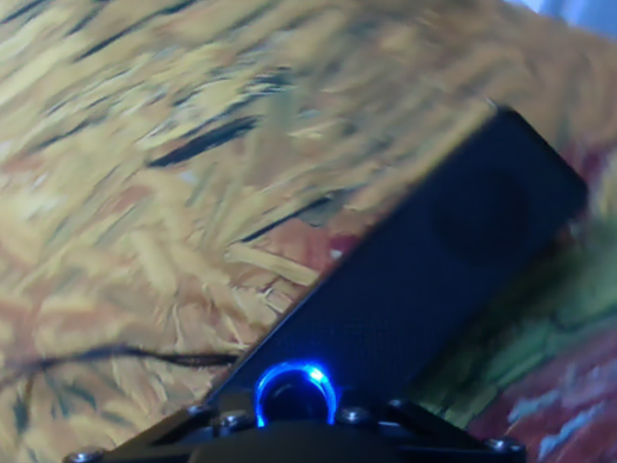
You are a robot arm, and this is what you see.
Can you measure the spot at 479,379 to the spot at 441,69? Give it in cm.
16.4
The spot at 564,411: more than 20 centimeters from the lens or not?
Yes.
What distance separates the spot at 63,167 from the camera? Give it in cm.
33.2
Which is at a greater distance from the camera, the spot at 479,379 or the spot at 438,228?
spot at 479,379
I need to know if the spot at 41,130 is closer than 20 centimeters to the camera.
No.
How far does the spot at 578,424 lie from the point of view of this shot? Give it in cm.
32.2
how about the spot at 441,69, is it farther than 20 centimeters from the camera
Yes.
how far is it the spot at 438,228 to the spot at 63,167
Give it in cm.
19.7
